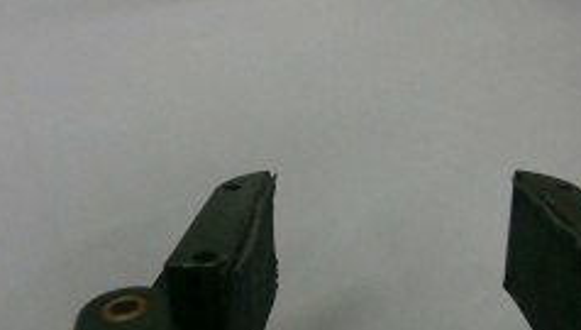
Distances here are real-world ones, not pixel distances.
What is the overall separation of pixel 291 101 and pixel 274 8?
5.0cm

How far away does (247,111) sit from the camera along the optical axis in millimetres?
177

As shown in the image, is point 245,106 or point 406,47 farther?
point 406,47

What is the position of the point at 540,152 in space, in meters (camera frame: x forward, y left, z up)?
(0.182, -0.090, 0.004)

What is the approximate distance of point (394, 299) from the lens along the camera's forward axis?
141mm

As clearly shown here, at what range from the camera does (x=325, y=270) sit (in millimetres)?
144

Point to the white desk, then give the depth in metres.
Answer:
[323, 64], 0.195 metres

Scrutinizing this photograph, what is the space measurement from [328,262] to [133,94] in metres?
0.083

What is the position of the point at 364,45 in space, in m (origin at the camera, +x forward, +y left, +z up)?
(0.205, -0.029, 0.046)

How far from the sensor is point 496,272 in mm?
150

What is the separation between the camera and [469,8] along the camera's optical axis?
0.231 m

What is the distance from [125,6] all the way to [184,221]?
0.309ft

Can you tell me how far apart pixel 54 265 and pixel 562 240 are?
11.7 centimetres

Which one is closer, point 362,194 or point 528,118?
point 362,194

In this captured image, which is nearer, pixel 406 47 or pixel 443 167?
pixel 443 167

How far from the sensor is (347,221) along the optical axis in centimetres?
15.5

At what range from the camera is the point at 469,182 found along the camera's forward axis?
0.555 ft

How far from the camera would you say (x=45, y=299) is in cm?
13.2
